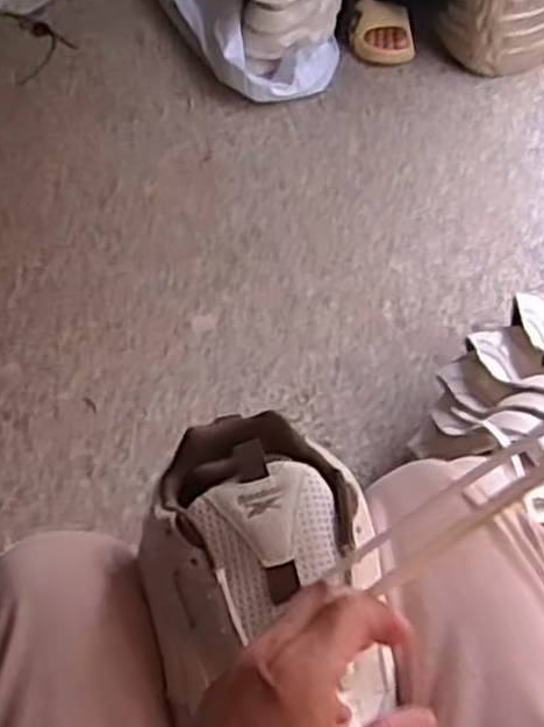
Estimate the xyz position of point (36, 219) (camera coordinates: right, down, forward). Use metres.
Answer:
(-0.339, -0.209, 1.252)

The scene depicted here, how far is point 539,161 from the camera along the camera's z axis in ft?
4.388

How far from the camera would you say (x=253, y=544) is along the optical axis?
0.438 metres

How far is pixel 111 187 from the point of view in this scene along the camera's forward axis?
130.0 cm

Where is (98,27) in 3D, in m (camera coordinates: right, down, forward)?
(-0.315, -0.610, 1.560)

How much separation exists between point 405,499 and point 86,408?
0.615 m

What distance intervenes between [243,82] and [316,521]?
1073 millimetres

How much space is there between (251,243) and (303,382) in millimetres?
247

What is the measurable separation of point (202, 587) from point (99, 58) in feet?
4.220

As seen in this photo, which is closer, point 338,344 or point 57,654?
point 57,654

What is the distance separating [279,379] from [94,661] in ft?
2.145

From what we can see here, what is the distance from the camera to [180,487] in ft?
1.592

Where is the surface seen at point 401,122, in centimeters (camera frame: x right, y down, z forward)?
(20.9, -38.9, 138.4)

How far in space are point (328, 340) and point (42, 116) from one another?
0.650 meters

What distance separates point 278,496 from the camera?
1.458 feet

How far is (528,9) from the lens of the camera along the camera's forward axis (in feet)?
4.516

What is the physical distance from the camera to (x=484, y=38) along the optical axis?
4.661 ft

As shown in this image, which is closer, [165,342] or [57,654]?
[57,654]

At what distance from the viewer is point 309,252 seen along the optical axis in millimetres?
1204

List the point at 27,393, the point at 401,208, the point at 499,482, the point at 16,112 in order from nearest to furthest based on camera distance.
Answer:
the point at 499,482
the point at 27,393
the point at 401,208
the point at 16,112

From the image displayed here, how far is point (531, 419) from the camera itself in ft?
2.712

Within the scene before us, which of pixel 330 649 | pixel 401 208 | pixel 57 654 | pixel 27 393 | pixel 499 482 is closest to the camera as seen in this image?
pixel 330 649

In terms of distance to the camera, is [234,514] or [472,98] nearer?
[234,514]
